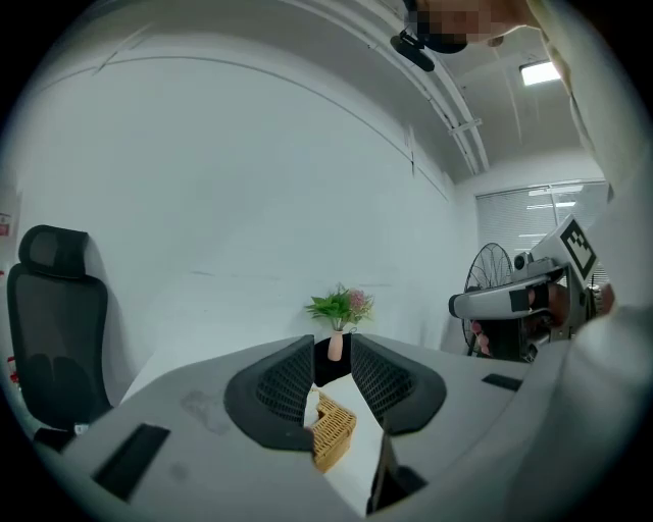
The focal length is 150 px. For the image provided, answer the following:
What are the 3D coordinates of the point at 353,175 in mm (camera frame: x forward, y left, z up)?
(775, -135, 462)

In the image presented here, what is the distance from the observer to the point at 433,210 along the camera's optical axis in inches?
51.91

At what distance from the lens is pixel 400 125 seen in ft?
3.694

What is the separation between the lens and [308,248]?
0.640 metres

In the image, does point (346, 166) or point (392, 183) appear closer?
point (346, 166)

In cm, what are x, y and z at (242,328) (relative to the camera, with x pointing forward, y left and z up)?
(49.4, 31.7, -25.3)

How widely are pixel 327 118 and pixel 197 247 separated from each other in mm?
906

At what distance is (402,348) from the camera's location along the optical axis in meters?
0.077

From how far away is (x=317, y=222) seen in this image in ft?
2.174

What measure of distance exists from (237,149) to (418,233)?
50.89 inches

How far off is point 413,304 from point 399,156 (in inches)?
46.97

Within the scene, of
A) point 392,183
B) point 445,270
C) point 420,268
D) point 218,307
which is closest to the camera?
point 218,307

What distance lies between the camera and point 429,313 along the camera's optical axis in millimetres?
1282

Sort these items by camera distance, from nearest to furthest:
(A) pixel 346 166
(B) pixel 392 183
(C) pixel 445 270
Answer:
(A) pixel 346 166 < (B) pixel 392 183 < (C) pixel 445 270

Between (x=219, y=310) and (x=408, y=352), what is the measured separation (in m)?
0.584

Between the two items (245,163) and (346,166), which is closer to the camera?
(245,163)

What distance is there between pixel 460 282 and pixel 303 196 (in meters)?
2.293

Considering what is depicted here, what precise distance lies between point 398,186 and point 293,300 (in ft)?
3.397

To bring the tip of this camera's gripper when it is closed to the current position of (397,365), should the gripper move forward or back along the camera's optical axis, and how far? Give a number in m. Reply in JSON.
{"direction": "back", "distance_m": 0.049}

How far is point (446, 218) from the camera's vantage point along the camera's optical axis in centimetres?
153.9

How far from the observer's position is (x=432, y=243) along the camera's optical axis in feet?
4.197

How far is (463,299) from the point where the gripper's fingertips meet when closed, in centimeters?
12.1

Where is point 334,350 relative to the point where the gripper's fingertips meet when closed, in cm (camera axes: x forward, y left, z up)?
(45.4, -1.3, -30.9)

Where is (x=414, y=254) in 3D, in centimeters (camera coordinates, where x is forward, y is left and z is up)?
(109.5, -66.2, 4.4)

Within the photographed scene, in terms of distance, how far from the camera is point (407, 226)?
1044 millimetres

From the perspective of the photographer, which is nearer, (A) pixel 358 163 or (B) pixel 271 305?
(B) pixel 271 305

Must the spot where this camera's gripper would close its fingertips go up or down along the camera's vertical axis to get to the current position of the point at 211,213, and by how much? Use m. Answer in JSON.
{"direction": "up", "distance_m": 0.214}
